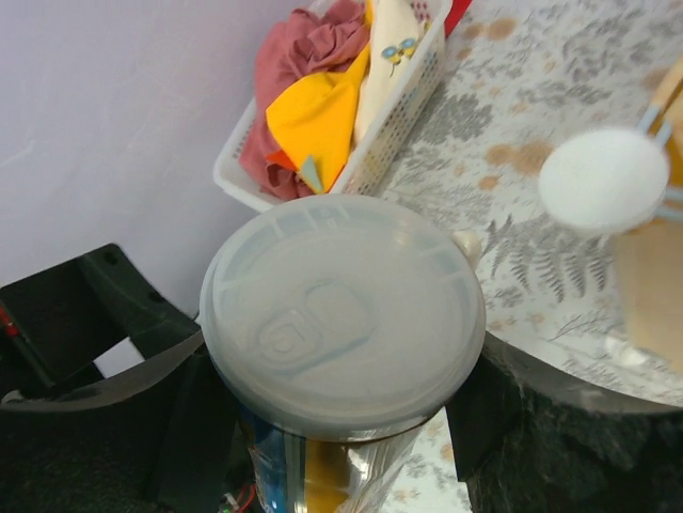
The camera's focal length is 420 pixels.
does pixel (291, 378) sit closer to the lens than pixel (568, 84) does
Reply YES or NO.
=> YES
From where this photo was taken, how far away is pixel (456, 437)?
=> 11.7 centimeters
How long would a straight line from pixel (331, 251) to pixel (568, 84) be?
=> 51.1 centimeters
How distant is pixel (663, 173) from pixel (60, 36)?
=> 60.9 centimeters
